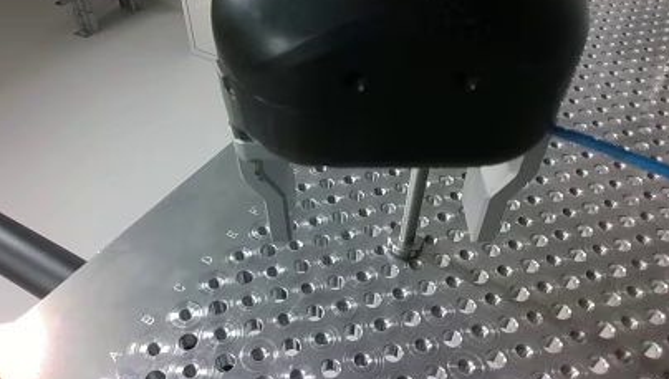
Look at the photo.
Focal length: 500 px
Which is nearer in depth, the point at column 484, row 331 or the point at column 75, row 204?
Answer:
the point at column 484, row 331
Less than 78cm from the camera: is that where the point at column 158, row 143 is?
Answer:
no
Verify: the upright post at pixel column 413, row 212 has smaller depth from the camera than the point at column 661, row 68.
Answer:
yes
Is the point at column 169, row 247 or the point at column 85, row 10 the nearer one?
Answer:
the point at column 169, row 247
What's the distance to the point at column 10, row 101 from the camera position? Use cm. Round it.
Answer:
155cm
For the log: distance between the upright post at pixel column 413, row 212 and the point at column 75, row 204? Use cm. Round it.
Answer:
121cm
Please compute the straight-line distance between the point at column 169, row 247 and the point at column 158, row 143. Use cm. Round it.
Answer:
125cm
